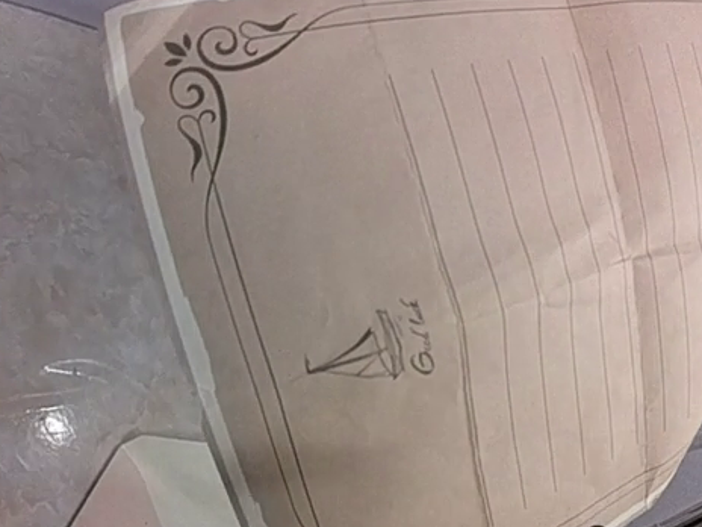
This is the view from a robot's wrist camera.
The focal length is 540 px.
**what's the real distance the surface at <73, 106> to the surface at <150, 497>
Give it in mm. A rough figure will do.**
Roughly 363 mm.

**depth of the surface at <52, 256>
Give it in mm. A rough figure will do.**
Roughly 344 mm.

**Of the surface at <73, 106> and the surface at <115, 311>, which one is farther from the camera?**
The surface at <73, 106>.

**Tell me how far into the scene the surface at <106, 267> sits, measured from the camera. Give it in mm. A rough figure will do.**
Roughly 386 mm.

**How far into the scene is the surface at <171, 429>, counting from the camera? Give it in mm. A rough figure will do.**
Roughly 352 mm.

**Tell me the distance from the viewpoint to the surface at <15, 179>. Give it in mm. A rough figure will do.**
Roughly 348 mm.

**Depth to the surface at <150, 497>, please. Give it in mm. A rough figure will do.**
Roughly 301 mm.

